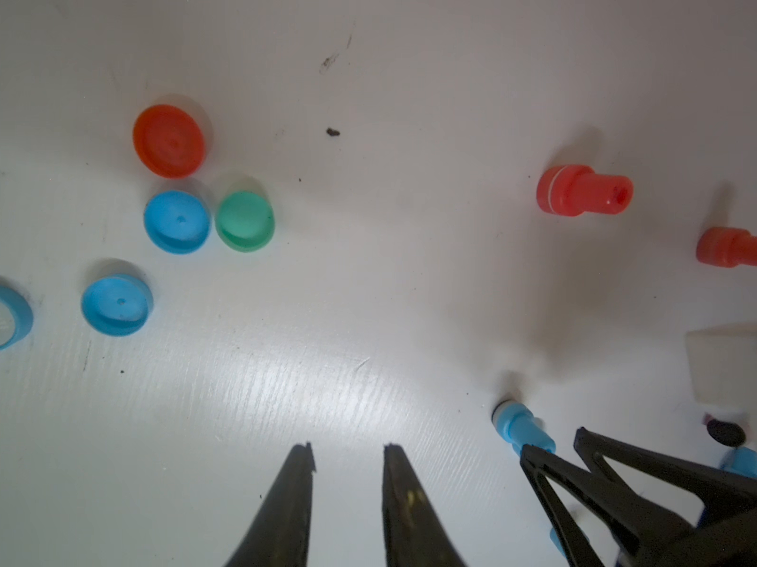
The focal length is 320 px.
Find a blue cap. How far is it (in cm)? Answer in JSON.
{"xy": [117, 300], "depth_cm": 14.5}
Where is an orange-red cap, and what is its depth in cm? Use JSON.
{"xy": [167, 134], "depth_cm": 13.3}
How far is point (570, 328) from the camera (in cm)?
22.1
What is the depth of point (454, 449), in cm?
22.4
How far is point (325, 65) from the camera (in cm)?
14.3
